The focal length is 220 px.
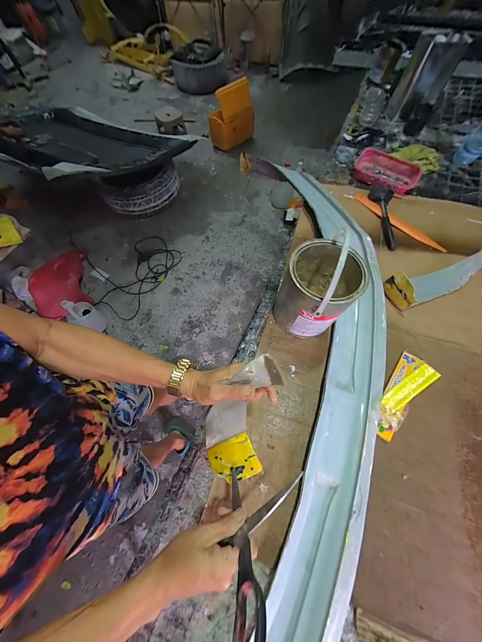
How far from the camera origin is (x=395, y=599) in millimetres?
385

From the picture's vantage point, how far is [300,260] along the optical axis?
54.9 centimetres

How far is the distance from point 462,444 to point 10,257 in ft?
8.451

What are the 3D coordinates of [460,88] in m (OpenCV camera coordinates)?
(1.123, -1.190, 1.126)

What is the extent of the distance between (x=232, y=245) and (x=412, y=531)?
64.17 inches

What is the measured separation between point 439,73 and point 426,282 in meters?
1.025

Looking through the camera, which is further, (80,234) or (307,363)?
(80,234)

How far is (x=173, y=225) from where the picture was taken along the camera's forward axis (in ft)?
5.835

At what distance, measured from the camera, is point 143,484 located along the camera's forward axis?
24.36 inches

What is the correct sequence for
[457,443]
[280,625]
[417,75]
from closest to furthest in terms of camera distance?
[280,625], [457,443], [417,75]

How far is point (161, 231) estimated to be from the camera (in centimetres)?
173.7

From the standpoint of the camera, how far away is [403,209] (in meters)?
0.800

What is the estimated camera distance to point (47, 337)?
0.303 metres

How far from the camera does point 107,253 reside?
1682 mm

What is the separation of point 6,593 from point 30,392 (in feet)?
0.603

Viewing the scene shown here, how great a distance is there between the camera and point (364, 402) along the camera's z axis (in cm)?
51.4

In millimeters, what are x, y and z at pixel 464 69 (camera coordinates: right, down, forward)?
(1150, -1292, 1131)

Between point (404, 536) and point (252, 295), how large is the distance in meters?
1.247

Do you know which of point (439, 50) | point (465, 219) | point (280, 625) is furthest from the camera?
point (439, 50)

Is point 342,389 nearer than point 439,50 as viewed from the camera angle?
Yes

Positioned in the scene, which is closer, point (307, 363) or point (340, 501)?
point (340, 501)

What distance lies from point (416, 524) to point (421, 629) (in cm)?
13.8

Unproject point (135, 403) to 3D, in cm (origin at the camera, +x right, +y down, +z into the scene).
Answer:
(-31.7, 24.8, 66.3)
